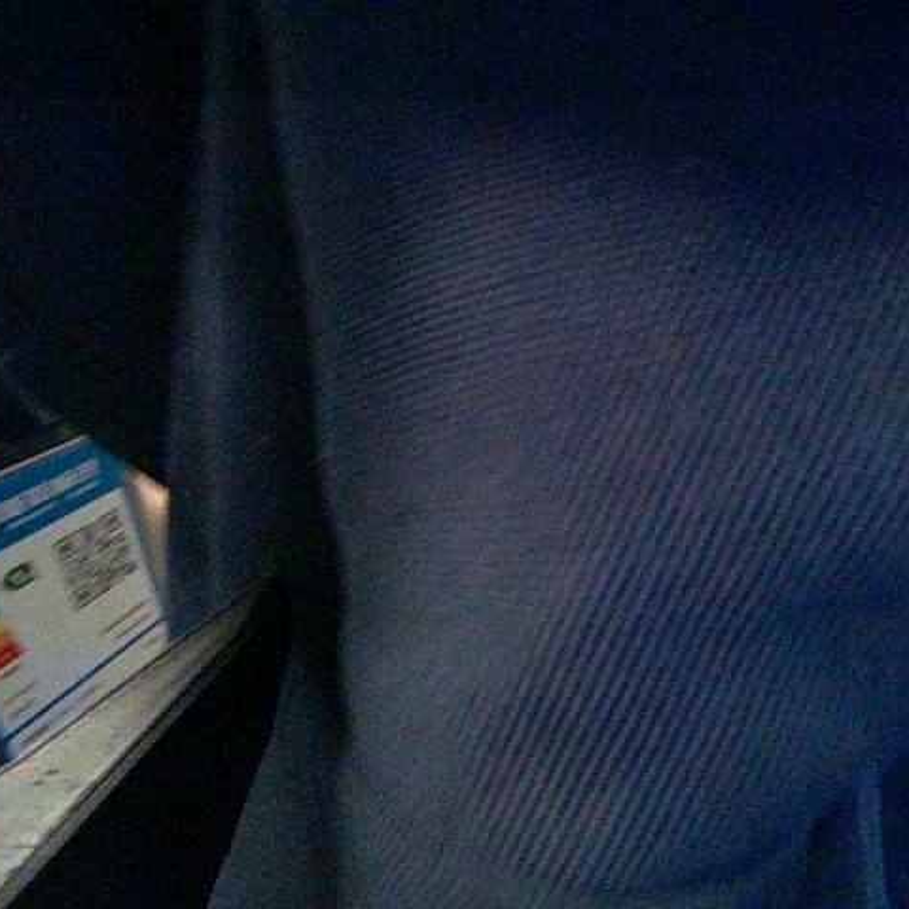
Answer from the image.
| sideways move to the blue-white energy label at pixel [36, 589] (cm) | left by 16.1 |
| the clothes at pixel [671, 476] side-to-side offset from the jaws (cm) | right by 0.2 |
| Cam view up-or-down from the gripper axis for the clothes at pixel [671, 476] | up |
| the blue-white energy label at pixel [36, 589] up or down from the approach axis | down |
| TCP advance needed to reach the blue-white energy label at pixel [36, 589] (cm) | 10.4 |
